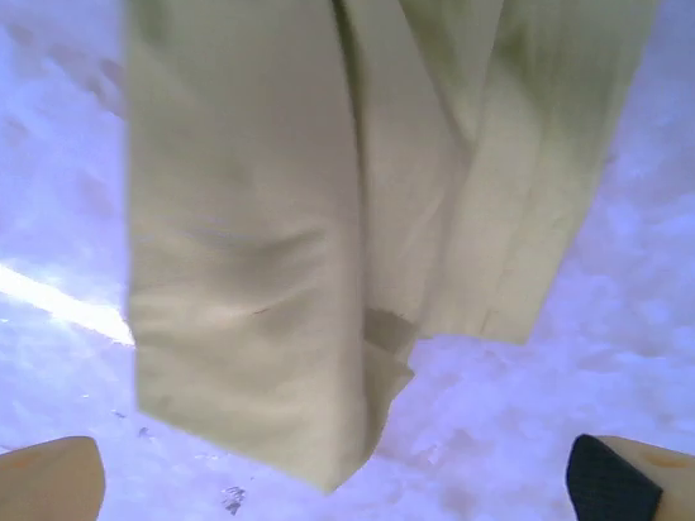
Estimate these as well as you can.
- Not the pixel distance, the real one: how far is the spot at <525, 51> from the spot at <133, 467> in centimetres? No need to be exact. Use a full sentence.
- The estimated distance from the spot at <133, 467> to the spot at <525, 51> is 28 cm.
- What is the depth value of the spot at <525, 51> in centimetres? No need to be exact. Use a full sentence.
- By my estimate, the spot at <525, 51> is 23 cm from the camera.
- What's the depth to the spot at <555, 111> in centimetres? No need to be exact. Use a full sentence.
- From the viewpoint of this photo, the spot at <555, 111> is 24 cm away.
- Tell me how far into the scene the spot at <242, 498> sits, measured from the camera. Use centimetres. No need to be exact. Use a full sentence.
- The spot at <242, 498> appears at a camera distance of 27 cm.
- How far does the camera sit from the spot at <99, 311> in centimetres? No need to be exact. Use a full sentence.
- The spot at <99, 311> is at a depth of 23 cm.
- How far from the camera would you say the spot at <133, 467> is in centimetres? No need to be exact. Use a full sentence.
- The camera depth at the spot at <133, 467> is 26 cm.
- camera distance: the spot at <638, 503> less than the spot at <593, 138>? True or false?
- true
